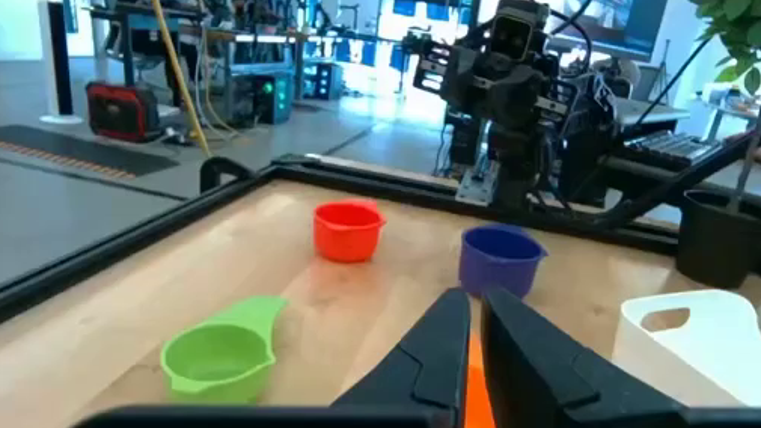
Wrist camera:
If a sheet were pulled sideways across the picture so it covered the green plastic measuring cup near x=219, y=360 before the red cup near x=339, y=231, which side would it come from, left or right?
left
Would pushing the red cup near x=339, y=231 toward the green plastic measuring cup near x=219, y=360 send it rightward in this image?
no
